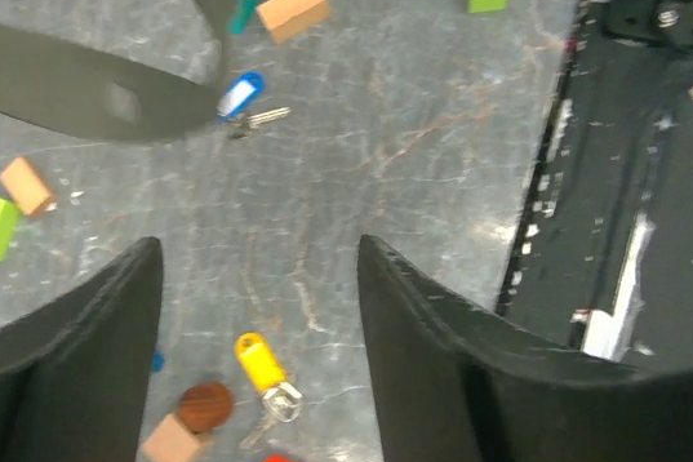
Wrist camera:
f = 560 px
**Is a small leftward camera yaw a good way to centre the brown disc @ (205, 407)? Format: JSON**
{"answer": "yes"}

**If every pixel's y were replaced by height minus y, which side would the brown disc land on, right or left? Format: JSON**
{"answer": "left"}

